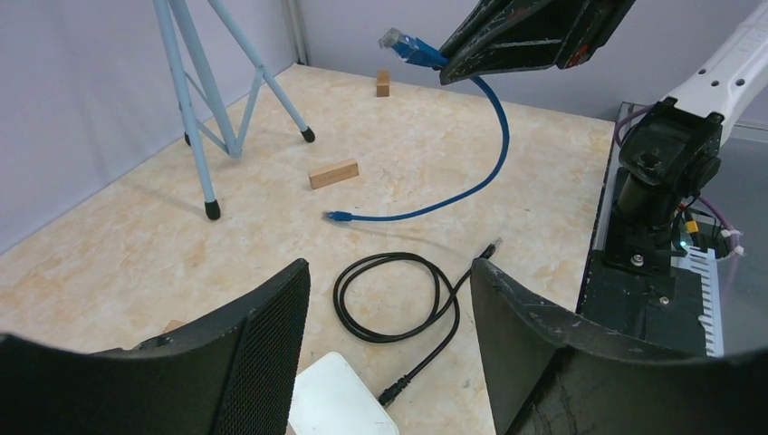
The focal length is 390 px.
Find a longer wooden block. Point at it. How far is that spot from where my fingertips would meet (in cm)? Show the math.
Where the fingertips would meet: at (390, 268), depth ≈ 14.9 cm
Longer wooden block: at (331, 174), depth ≈ 58.8 cm
Ahead = object depth − fingertip depth = 58.8 − 14.9 = 43.9 cm
Right of the fingertips ≈ -8.7 cm
Down from the fingertips ≈ -8.4 cm
Straight-line distance = √(ahead² + right² + down²) = √(43.9² + (-8.7)² + (-8.4)²) = 45.5 cm
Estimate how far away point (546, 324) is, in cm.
8.4
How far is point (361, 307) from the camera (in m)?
0.44
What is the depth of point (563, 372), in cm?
6.9
